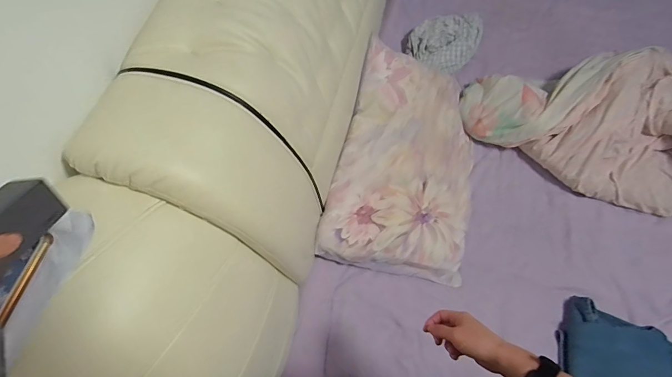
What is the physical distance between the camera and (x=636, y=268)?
1.011 meters

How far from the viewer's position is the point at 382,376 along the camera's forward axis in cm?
89.6

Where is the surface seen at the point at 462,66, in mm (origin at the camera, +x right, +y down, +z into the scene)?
(439, -422, 1243)

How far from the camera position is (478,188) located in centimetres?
108.6

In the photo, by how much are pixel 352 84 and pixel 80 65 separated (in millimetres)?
617

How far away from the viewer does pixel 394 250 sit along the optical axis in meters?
0.953

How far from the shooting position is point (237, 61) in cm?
65.4

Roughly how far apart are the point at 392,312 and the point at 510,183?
54.1cm

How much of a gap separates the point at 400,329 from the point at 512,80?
781 mm

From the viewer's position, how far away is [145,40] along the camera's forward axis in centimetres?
63.7

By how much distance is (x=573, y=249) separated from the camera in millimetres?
1024

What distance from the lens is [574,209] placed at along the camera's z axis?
1.077 meters

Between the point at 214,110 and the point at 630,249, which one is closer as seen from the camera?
the point at 214,110

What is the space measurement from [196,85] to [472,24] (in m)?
1.043

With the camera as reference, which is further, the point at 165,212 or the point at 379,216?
the point at 379,216

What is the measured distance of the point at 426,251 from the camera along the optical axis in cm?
96.3

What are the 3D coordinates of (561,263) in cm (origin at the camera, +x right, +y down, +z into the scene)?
(63.5, 21.2, 101.1)

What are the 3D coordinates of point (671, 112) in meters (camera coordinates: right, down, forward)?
(0.950, -0.215, 1.018)

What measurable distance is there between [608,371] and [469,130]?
733mm

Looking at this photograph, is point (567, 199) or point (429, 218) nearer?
point (429, 218)

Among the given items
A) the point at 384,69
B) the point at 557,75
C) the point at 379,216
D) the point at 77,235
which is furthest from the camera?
the point at 557,75

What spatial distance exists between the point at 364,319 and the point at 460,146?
582 millimetres

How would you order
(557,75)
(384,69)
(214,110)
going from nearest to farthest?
(214,110), (384,69), (557,75)
